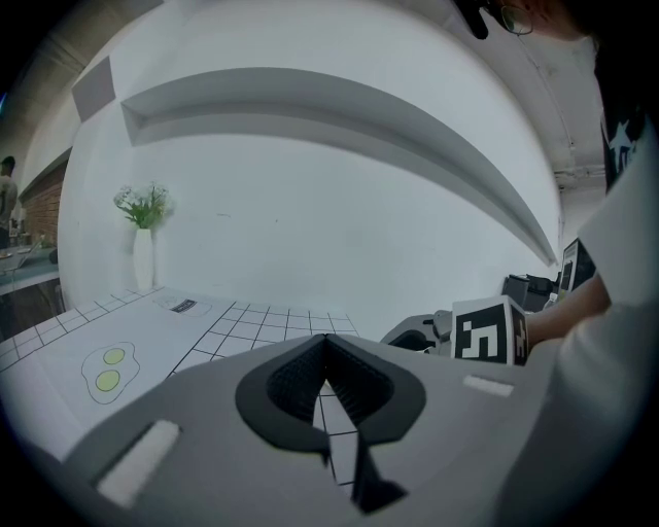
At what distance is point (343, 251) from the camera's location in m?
0.51

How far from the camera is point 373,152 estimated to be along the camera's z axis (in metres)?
0.48

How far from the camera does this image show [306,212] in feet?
1.55

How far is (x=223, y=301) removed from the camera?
17.99 inches

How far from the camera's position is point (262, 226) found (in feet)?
1.50

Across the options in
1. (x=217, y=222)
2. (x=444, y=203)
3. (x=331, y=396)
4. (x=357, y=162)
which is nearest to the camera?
(x=331, y=396)

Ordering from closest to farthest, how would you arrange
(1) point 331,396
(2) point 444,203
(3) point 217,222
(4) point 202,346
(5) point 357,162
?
(1) point 331,396, (4) point 202,346, (3) point 217,222, (5) point 357,162, (2) point 444,203

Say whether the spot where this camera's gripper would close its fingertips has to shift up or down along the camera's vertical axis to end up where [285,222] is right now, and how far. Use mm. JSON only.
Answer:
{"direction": "up", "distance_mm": 173}

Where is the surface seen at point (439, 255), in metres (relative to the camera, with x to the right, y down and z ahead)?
(0.483, -0.024, 0.593)

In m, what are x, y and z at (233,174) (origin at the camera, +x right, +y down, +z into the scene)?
(-0.302, -0.277, 0.413)

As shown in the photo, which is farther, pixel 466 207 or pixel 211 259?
pixel 466 207

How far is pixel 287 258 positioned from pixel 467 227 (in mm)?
844

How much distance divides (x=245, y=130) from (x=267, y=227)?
35.4cm

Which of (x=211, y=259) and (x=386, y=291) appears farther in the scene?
(x=386, y=291)

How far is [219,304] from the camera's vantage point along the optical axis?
1.406 ft

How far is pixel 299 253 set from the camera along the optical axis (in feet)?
1.61

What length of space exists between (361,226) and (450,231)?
0.44 m

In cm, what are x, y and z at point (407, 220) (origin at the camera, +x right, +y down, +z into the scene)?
(29.8, -15.3, 53.9)

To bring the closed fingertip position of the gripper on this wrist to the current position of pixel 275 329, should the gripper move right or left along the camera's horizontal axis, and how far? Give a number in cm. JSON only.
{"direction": "left", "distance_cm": 14.5}

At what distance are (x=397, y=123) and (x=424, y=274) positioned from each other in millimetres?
600

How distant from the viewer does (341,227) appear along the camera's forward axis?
50.0 cm

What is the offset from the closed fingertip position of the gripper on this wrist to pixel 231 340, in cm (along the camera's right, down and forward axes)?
(-22.4, 12.3, 18.2)

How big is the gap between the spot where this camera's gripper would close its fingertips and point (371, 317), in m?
0.52

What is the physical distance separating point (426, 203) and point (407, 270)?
28.4cm

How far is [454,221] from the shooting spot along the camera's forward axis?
0.58m

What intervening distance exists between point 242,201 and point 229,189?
6.2 cm

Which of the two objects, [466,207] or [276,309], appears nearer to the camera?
[276,309]
